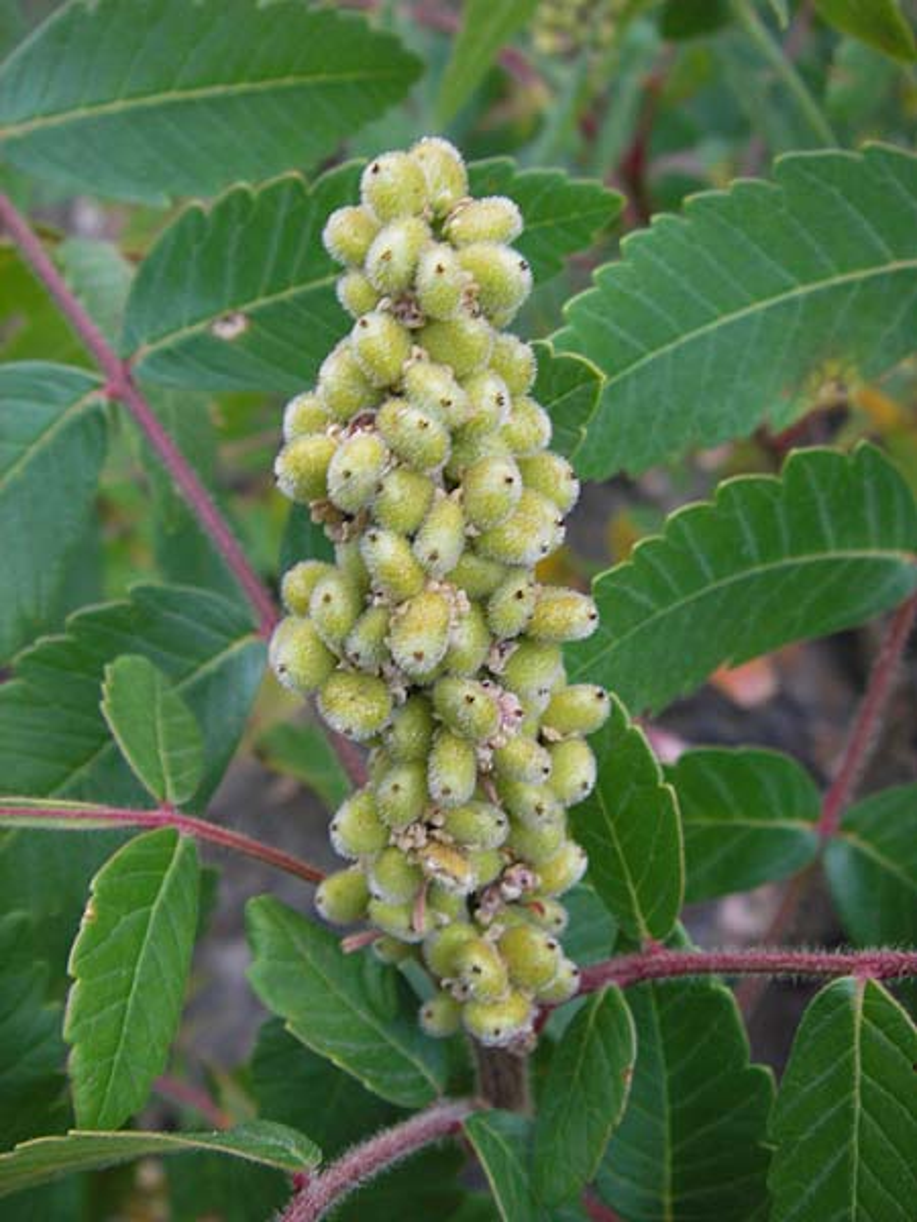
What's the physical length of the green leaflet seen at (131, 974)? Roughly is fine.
About 28 mm, I think.

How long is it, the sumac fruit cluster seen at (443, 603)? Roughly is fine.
Approximately 77 mm.

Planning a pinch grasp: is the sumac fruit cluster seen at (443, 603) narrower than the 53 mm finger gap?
Yes

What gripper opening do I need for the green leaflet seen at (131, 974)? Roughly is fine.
I'd estimate 11 mm.

